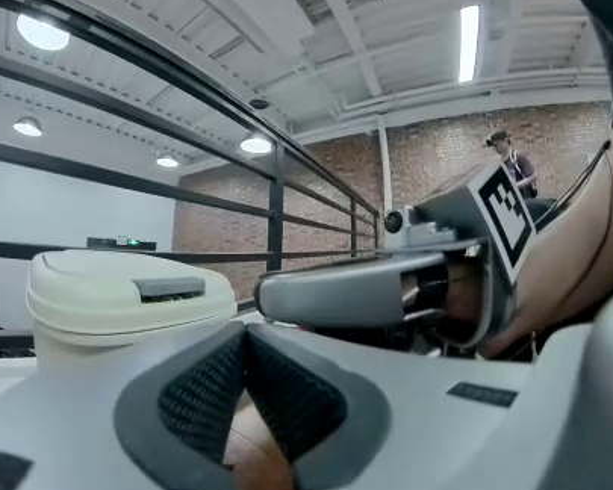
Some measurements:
### Give the depth of the spot at x=382, y=12 relative to the camera.
2141 mm

### Give the depth of the spot at x=326, y=17 relative to the camera.
2188 mm

### Give the depth of the spot at x=112, y=34 relative to the camera.
307 mm

### Give the depth of the spot at x=276, y=224 relative to the camera.
1136 mm

